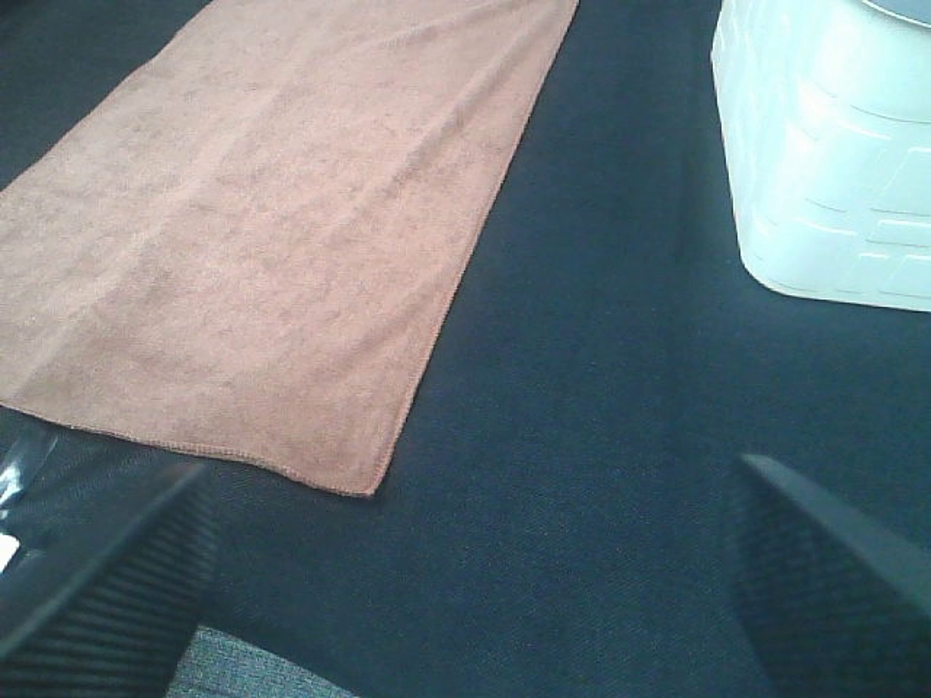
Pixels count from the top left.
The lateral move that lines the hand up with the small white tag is 20.6cm left.
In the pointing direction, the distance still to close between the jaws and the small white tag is 18.1cm.
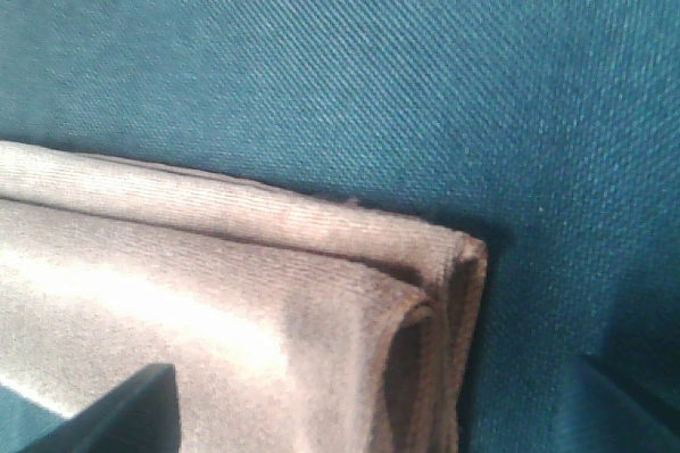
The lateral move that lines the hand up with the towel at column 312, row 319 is 1.2cm left.
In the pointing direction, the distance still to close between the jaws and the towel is 1.6cm.
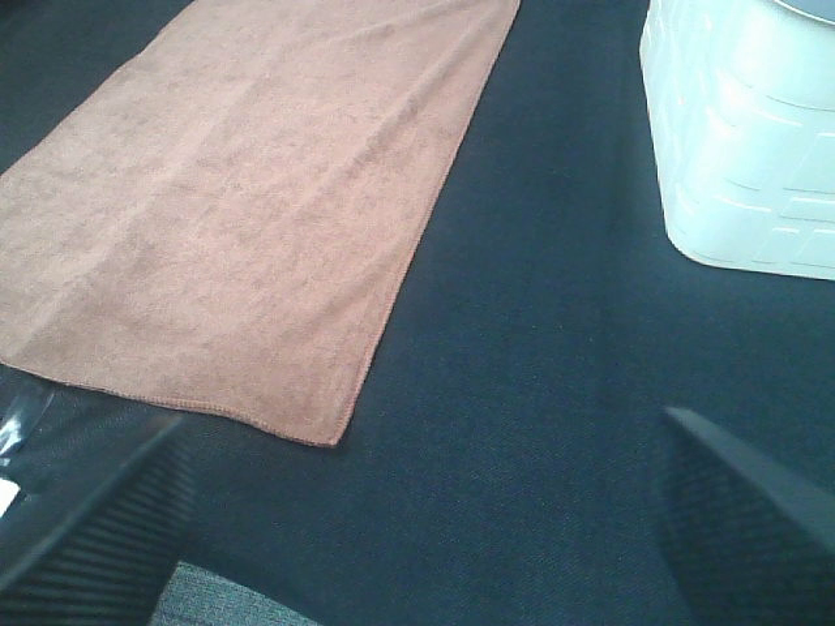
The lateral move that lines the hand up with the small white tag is 20.5cm left.
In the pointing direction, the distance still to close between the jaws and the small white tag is 18.2cm.
